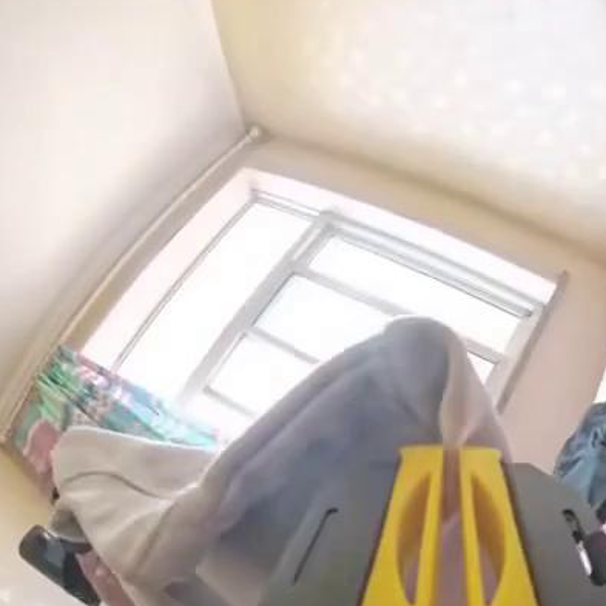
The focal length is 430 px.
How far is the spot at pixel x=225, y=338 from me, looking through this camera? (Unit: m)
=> 2.47 meters
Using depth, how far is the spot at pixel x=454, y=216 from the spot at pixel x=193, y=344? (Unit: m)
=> 1.64 meters
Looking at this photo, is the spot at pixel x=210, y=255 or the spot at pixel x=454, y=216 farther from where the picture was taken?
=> The spot at pixel x=210, y=255
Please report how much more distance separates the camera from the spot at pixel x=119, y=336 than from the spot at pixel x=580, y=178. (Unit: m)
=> 0.81 meters
